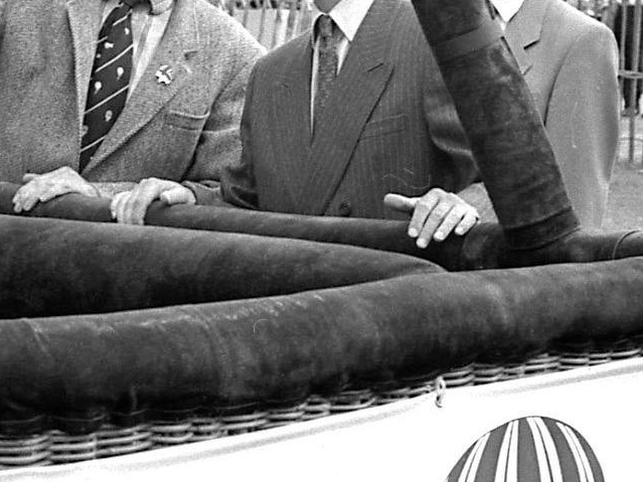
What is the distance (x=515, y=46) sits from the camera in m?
4.00

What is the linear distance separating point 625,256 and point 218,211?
69 cm

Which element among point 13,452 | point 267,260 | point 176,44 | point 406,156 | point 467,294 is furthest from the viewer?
point 176,44

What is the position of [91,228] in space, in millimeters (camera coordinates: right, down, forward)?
(-301, -16, 2456)

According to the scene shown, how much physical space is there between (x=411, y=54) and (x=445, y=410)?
1.34 m

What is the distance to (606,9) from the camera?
17681 millimetres

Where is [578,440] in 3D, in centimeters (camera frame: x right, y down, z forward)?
(26, 20, 194)

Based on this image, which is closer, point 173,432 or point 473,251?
point 173,432

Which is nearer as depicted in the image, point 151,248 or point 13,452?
point 13,452

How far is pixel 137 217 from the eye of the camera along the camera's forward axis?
268 centimetres

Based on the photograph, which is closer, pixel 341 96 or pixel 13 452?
pixel 13 452

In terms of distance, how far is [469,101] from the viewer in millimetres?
2070

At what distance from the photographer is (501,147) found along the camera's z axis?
6.85 feet

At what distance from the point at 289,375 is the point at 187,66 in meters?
2.04

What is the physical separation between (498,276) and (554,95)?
215 cm

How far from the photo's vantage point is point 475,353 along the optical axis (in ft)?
5.83

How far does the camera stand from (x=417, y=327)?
169cm

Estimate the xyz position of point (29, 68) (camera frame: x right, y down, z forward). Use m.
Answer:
(-0.57, -0.33, 3.63)

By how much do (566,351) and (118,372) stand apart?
0.62 m

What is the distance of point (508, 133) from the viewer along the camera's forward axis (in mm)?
2079

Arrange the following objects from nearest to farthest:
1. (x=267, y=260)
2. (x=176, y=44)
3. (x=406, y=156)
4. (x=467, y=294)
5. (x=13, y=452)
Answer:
1. (x=13, y=452)
2. (x=467, y=294)
3. (x=267, y=260)
4. (x=406, y=156)
5. (x=176, y=44)

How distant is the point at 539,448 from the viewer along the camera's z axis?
1.91m

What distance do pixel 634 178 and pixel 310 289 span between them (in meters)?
13.1
